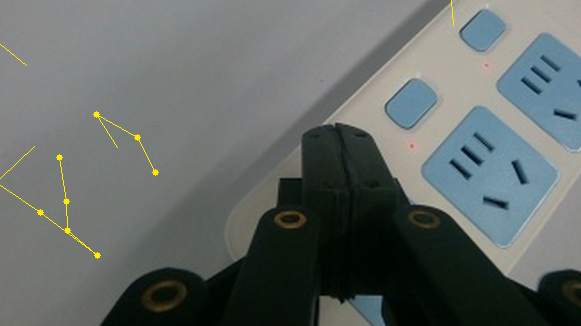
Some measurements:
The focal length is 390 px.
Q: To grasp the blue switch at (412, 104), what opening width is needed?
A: About 1.2cm, judging by the image.
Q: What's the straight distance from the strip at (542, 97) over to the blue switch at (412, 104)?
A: That's roughly 4.6cm.
